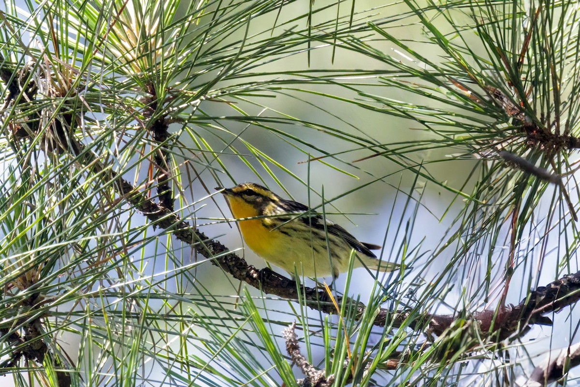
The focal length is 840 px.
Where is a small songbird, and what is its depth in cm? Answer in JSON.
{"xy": [296, 235], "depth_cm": 50.0}
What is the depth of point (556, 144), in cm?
32.7
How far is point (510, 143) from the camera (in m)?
0.339
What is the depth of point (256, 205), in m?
0.551
